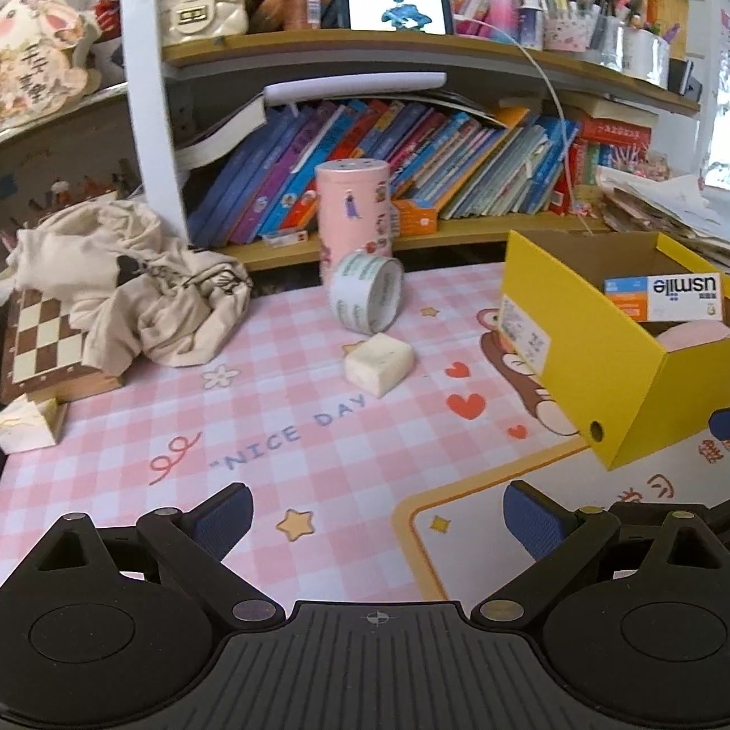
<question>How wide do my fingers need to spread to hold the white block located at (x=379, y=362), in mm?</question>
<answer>59</answer>
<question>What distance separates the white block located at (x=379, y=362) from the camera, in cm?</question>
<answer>36.7</answer>
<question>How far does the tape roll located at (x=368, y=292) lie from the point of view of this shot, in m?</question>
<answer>0.392</answer>
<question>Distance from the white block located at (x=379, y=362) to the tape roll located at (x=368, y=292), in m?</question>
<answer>0.072</answer>
